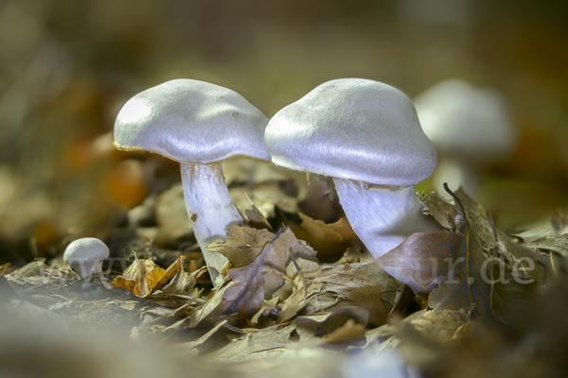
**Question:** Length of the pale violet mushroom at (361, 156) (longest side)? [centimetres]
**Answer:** I'd put the pale violet mushroom at (361, 156) at 7.2 centimetres.

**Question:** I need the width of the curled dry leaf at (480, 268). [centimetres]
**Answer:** I'd put it at 3.2 centimetres.

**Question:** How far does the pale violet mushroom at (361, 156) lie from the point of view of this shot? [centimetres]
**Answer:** 13.5 centimetres or so.

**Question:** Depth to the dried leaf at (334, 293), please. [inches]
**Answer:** 6.0 inches from the camera.

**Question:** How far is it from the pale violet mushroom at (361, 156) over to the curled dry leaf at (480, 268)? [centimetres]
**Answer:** 4.9 centimetres or so.

